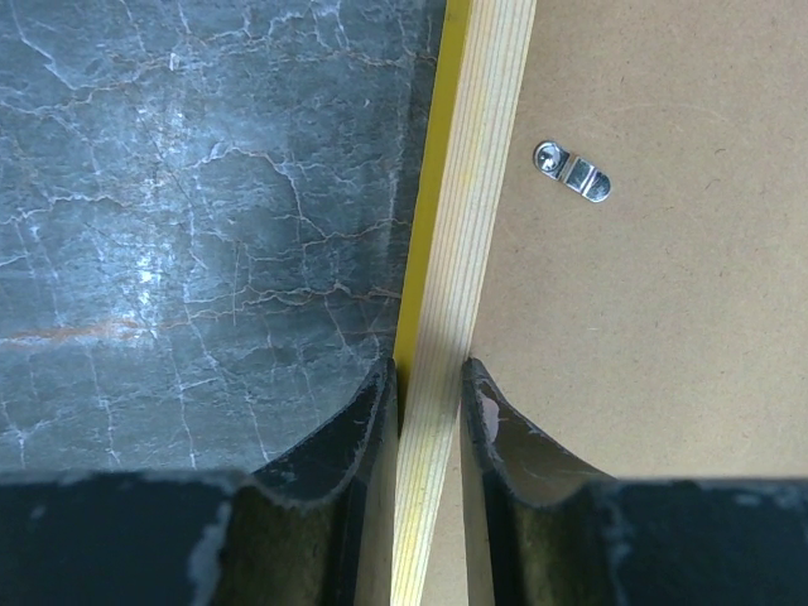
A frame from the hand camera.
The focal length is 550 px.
range to the metal clip seen at (559, 164): 6 in.
lateral correction for the metal clip seen at (559, 164): Right.
